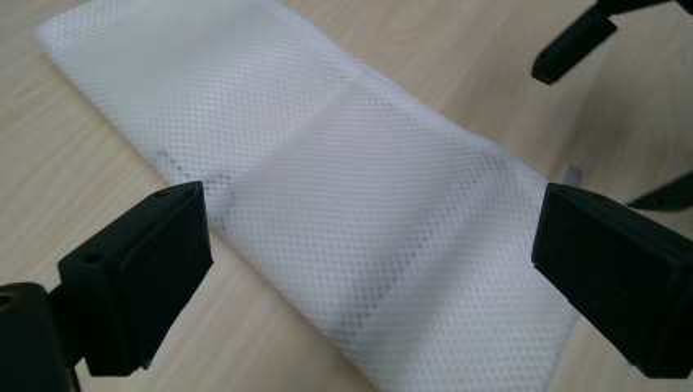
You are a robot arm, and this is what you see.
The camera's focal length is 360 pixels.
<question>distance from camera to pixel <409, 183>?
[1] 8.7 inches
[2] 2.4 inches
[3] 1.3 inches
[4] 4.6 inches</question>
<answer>[1] 8.7 inches</answer>
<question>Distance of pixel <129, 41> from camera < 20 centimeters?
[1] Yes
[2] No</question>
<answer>[2] No</answer>
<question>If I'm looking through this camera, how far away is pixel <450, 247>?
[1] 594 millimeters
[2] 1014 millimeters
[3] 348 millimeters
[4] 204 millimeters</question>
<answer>[4] 204 millimeters</answer>
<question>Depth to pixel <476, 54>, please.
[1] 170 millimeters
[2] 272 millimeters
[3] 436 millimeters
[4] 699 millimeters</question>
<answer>[2] 272 millimeters</answer>
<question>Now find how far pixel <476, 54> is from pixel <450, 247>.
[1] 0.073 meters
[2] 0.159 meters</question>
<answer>[2] 0.159 meters</answer>
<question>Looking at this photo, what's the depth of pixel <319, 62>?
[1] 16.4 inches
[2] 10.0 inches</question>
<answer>[2] 10.0 inches</answer>
